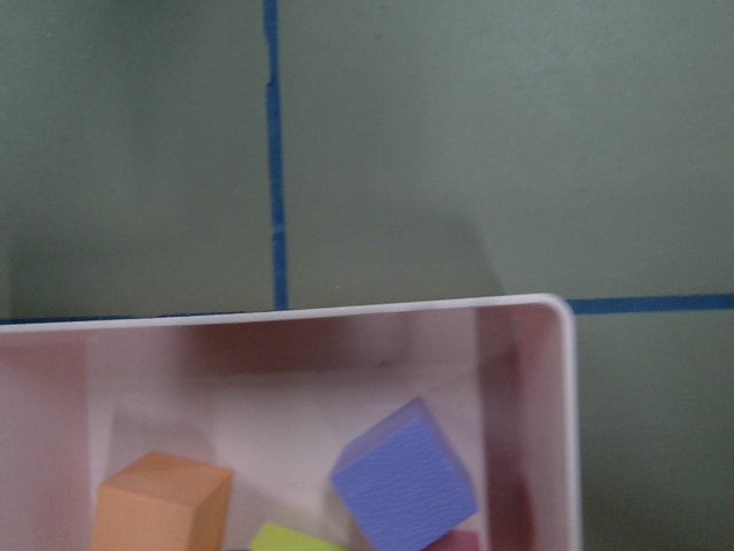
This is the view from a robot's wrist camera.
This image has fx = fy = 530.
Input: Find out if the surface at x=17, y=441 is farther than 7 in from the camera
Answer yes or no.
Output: yes
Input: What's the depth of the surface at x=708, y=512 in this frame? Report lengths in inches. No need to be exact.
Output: 13
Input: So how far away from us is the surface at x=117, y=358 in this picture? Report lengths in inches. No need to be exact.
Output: 15
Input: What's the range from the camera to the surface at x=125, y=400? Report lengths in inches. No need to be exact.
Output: 15
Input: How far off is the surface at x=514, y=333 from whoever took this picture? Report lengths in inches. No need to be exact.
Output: 14
